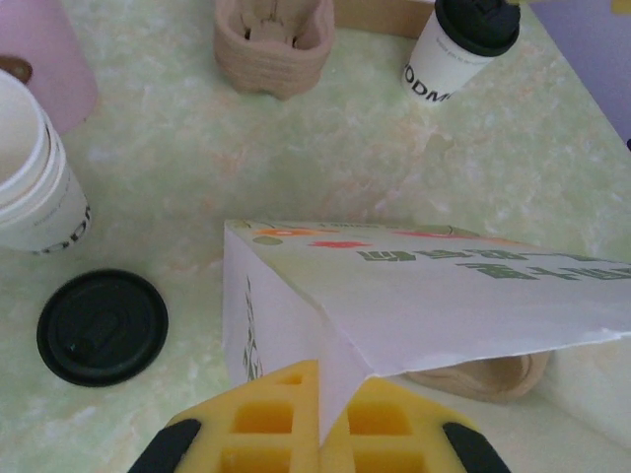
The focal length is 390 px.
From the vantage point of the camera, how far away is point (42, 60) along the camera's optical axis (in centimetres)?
28.0

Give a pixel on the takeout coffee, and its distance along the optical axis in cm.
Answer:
[459,47], 36.5 cm

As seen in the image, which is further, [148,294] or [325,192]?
[325,192]

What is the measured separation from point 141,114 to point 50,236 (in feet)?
0.518

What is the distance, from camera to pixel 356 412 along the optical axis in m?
0.071

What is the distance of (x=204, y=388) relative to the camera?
318 mm

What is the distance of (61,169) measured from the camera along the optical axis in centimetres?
23.3

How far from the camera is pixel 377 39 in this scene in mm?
479

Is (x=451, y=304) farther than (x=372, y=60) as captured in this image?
No

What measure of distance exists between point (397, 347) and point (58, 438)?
322mm

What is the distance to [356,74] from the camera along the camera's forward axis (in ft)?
1.492

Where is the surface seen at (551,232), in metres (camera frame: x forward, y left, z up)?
(0.458, -0.281, 0.005)

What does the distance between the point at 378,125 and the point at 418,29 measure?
148 mm

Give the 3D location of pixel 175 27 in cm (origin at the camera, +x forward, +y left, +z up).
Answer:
(41.3, 15.1, 22.5)

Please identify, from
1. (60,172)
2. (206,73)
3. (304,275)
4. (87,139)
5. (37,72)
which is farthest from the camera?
(206,73)

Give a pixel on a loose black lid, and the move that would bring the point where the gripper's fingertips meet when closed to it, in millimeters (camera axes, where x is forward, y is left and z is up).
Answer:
(102,327), offset (190, 159, -38)

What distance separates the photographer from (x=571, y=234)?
18.30 inches

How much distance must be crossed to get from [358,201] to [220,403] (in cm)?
34.7

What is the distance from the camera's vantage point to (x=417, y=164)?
0.438 meters
